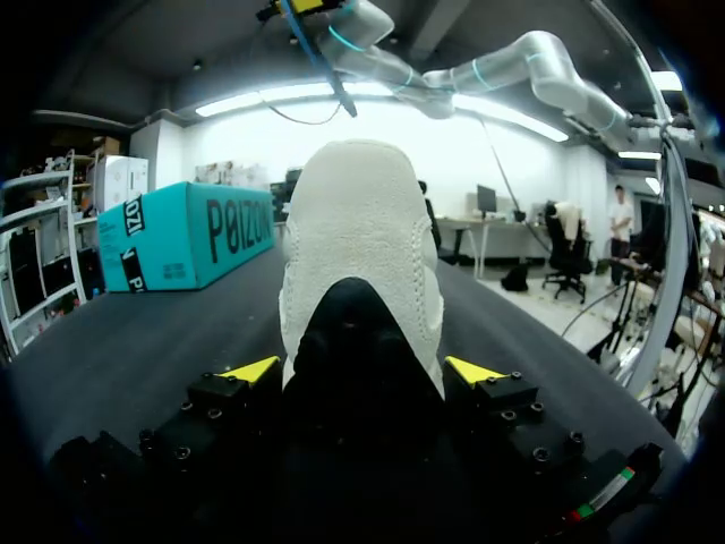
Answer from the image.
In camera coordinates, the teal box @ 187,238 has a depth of twenty-six centimetres.
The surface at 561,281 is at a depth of two hundred twenty-six centimetres.
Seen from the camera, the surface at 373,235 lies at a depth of nine centimetres.
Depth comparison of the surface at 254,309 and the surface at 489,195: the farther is the surface at 489,195.
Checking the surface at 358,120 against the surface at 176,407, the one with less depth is the surface at 176,407.
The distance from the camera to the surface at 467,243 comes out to three hundred fifteen centimetres.
